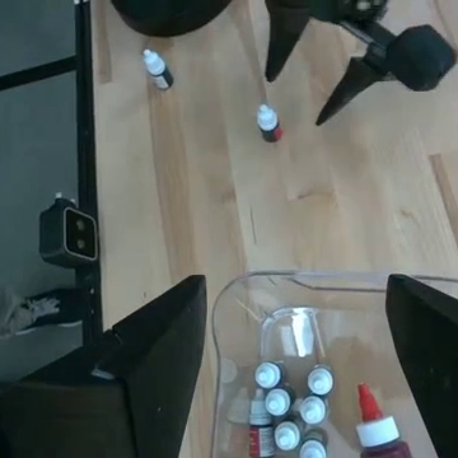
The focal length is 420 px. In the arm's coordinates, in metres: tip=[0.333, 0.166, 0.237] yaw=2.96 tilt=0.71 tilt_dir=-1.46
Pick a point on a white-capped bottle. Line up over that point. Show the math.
White-capped bottle: at (159, 71)
Spot straight below the gripper: (352, 339)
Gap right in the picture ≈ -0.172 m
Gap up in the picture ≈ 0.259 m
Picture right, in the arm's axes = (cos(yaw), sin(yaw)) = (cos(2.96), sin(2.96)) = (-0.984, 0.181)
Picture up, in the arm's axes = (-sin(yaw), cos(yaw)) = (-0.181, -0.984)
Move = gap right × picture right + gap up × picture up = -0.172 × (-0.984, 0.181) + 0.259 × (-0.181, -0.984) = (0.122, -0.286) m
Target = tip + move = (0.333, 0.166) + (0.122, -0.286) = (0.455, -0.120) m
Distance to move = √(0.122² + (-0.286)²) = 0.311 m
Lined up already (within 0.02 m)? 0.311 ≥ 0.02, so no
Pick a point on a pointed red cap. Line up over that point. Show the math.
Pointed red cap: at (372, 412)
Spot straight below the gripper: (352, 339)
Gap right in the picture ≈ 0.012 m
Gap up in the picture ≈ -0.052 m
Picture right, in the arm's axes = (cos(yaw), sin(yaw)) = (cos(2.96), sin(2.96)) = (-0.984, 0.181)
Picture up, in the arm's axes = (-sin(yaw), cos(yaw)) = (-0.181, -0.984)
Move = gap right × picture right + gap up × picture up = 0.012 × (-0.984, 0.181) + (-0.052) × (-0.181, -0.984) = (-0.002, 0.053) m
Target = tip + move = (0.333, 0.166) + (-0.002, 0.053) = (0.331, 0.219) m
Distance to move = √((-0.002)² + 0.053²) = 0.053 m
Lined up already (within 0.02 m)? 0.053 ≥ 0.02, so no
